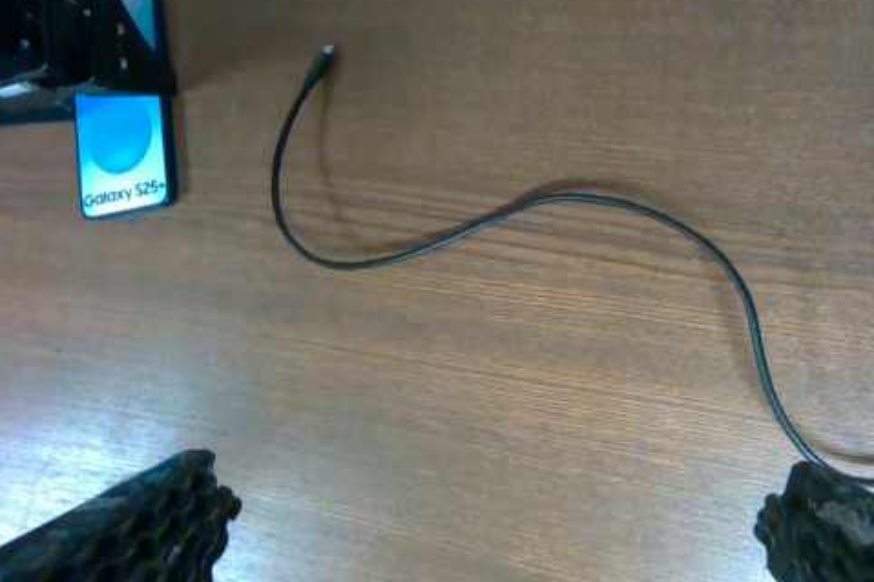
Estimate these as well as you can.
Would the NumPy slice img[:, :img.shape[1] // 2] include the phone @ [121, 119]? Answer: yes
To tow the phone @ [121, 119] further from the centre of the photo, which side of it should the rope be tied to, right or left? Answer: left
